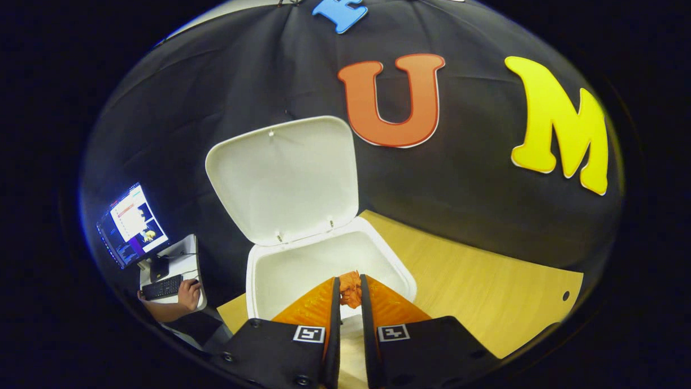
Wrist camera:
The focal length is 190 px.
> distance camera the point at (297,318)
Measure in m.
approx. 0.076 meters
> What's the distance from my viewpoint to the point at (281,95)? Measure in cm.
approx. 63.9 centimeters
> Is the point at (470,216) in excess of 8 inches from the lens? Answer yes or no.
yes
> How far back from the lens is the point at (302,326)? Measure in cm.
approx. 6.5 centimeters
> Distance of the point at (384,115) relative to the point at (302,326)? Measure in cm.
approx. 52.8 centimeters
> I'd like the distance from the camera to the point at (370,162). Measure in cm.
approx. 57.9 centimeters
